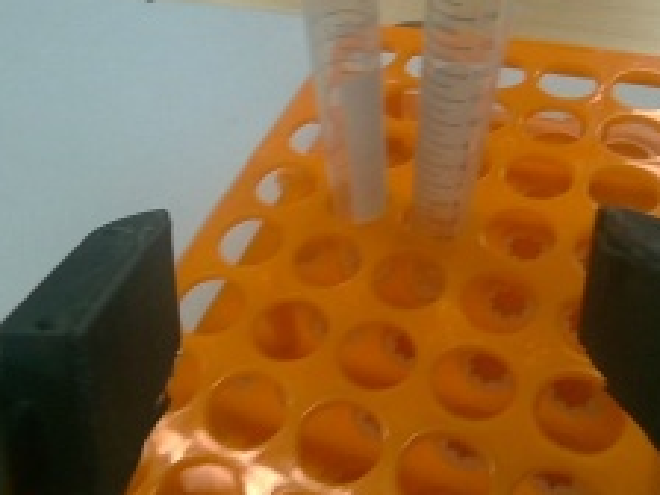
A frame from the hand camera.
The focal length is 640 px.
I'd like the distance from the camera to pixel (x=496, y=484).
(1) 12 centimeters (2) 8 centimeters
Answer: (1)
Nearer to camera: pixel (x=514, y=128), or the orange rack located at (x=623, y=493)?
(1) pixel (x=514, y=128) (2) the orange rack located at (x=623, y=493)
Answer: (2)
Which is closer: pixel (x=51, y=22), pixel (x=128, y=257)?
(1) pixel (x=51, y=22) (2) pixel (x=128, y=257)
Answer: (2)
